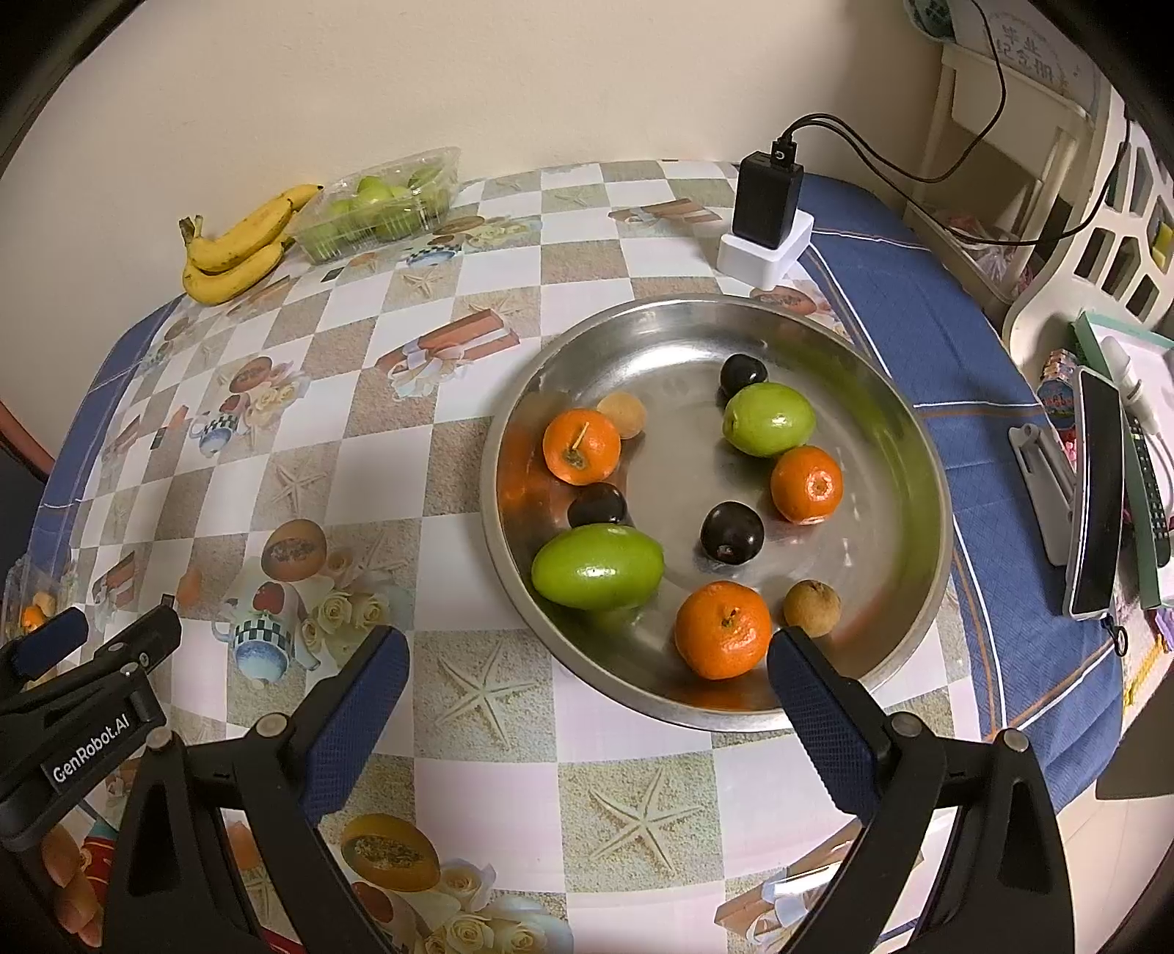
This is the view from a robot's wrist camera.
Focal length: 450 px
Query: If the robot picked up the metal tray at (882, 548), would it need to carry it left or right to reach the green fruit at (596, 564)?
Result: left
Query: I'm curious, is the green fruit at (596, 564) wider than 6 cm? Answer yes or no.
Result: no
